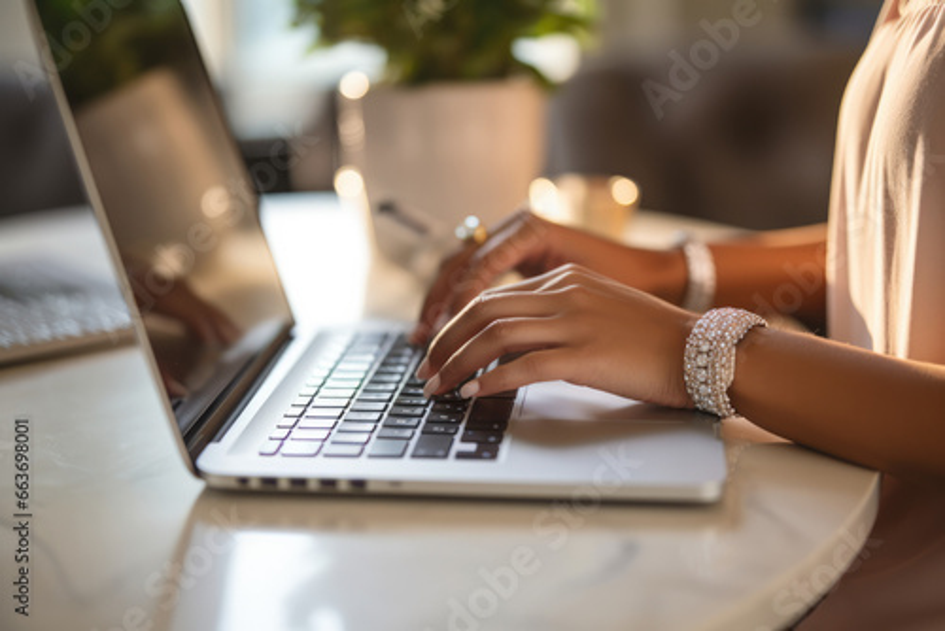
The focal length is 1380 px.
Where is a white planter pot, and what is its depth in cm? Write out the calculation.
Location: (443, 159)
Edge pixels: (367, 195), (543, 110)
Span in the image = √((543 - 367)² + (195 - 110)²) = 195 px
Actual span ≈ 16.7 cm
Distance from the camera = focal length · actual span / span in the image = 1380 · 16.7 / 195 = 118.2 cm
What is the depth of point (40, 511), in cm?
70.8
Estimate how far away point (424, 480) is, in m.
0.675
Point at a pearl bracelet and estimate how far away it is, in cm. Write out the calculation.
Location: (715, 358)
Edge pixels: (702, 409), (728, 308)
Span in the image = √((728 - 702)² + (409 - 308)²) = 104 px
Actual span ≈ 5.5 cm
Distance from the camera = focal length · actual span / span in the image = 1380 · 5.5 / 104 = 73.0 cm
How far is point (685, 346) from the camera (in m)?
0.739
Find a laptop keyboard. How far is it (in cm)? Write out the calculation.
Location: (384, 410)
Edge pixels: (292, 403), (507, 418)
Span in the image = √((507 - 292)² + (418 - 403)²) = 216 px
Actual span ≈ 11.7 cm
Distance from the camera = focal length · actual span / span in the image = 1380 · 11.7 / 216 = 74.7 cm
